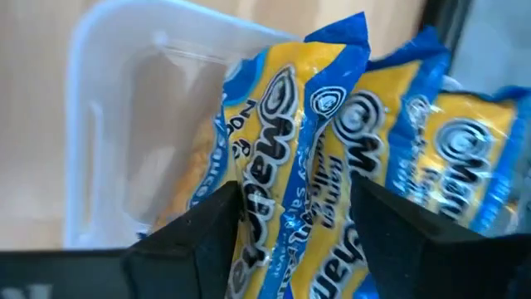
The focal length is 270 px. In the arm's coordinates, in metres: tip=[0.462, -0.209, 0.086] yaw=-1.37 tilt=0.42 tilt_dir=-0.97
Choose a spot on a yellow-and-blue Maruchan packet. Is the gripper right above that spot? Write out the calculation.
Yellow-and-blue Maruchan packet: at (299, 124)
Spot straight below the gripper: (291, 196)
Gap right in the image ≈ -0.002 m
Gap up in the image ≈ 0.030 m
Image right, in the arm's axes = (cos(yaw), sin(yaw)) = (cos(-1.37), sin(-1.37)) = (0.199, -0.980)
Image up, in the arm's axes = (-sin(yaw), cos(yaw)) = (0.980, 0.199)
Move = gap right × image right + gap up × image up = -0.002 × (0.199, -0.980) + 0.030 × (0.980, 0.199) = (0.029, 0.008) m
Target = tip + move = (0.462, -0.209) + (0.029, 0.008) = (0.491, -0.201) m
Distance to move = √(0.029² + 0.008²) = 0.030 m
Lined up (within 0.02 m)? 0.030 ≥ 0.02, so no
